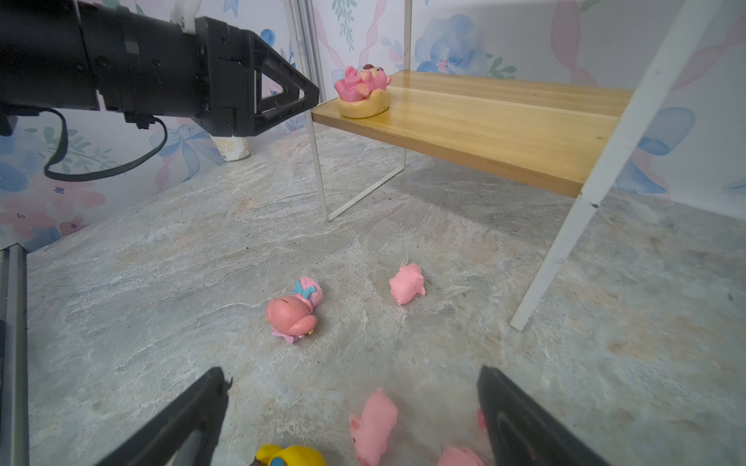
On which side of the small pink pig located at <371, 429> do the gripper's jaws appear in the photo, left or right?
left
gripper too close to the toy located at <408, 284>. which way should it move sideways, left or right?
left
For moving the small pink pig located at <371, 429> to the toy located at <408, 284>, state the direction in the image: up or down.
up
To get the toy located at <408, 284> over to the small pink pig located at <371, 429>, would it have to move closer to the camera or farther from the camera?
closer
